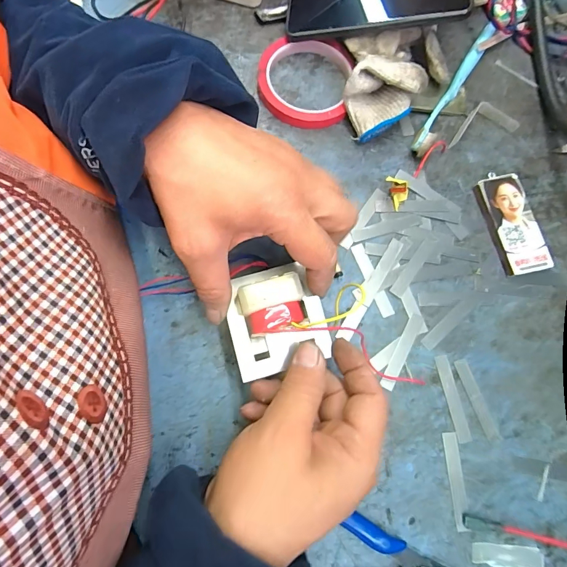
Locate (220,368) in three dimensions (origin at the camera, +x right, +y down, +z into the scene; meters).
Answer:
(-0.050, 0.067, 0.298)

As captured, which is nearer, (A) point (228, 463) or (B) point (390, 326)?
(A) point (228, 463)

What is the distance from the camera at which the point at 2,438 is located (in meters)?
0.125

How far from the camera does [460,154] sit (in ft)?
1.179

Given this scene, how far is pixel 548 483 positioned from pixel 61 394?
0.342 metres

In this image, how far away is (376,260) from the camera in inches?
12.94

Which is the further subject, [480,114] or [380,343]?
[480,114]

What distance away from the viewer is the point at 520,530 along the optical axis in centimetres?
28.3

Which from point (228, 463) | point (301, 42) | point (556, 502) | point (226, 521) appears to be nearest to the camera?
point (226, 521)

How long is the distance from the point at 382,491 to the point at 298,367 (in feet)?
0.426

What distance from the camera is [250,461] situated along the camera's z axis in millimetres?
210

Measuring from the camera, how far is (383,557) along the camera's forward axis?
276mm

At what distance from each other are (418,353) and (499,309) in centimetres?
8.3

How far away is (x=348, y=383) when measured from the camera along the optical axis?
247mm

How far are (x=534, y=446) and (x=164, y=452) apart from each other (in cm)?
28.2

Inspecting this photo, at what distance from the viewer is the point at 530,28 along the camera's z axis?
39.1 centimetres

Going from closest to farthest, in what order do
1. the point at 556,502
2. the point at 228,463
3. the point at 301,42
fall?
the point at 228,463
the point at 556,502
the point at 301,42

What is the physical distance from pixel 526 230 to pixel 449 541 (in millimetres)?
255

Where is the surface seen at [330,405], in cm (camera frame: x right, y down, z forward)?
(3.0, 8.0, 25.3)

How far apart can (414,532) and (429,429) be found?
2.83 inches

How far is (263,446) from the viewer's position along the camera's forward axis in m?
0.212

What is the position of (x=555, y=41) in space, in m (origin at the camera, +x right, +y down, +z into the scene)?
(0.288, -0.256, 0.398)

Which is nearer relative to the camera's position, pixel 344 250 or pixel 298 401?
pixel 298 401
